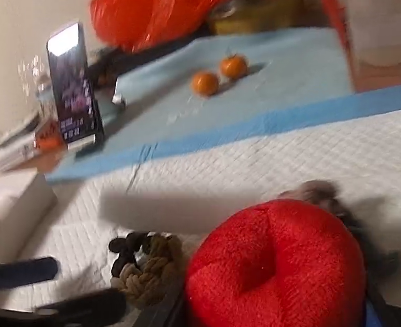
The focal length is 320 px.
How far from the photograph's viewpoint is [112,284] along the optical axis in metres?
0.213

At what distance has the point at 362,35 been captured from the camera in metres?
0.296

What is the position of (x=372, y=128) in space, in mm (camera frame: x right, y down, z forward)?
(137, -31, 234)

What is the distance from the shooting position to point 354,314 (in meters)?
0.080

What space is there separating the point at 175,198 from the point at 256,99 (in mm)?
155

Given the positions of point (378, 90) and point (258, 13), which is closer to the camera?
point (378, 90)

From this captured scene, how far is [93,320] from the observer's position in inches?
5.16

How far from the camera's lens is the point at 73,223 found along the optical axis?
0.996 feet

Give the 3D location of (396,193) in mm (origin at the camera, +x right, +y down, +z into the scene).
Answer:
(122, 17, 175)

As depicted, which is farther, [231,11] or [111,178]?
[231,11]

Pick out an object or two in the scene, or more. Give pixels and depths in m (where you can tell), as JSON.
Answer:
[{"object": "red plush apple", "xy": [277, 300], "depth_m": 0.084}, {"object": "knotted tan rope toy", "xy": [151, 272]}]

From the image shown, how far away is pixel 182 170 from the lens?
0.293 meters

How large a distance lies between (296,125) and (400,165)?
10.4 cm

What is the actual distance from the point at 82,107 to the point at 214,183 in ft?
0.860

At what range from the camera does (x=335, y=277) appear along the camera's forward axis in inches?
3.32

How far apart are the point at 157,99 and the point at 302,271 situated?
417mm

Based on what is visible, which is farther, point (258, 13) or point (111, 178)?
point (258, 13)

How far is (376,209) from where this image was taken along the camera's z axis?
173mm
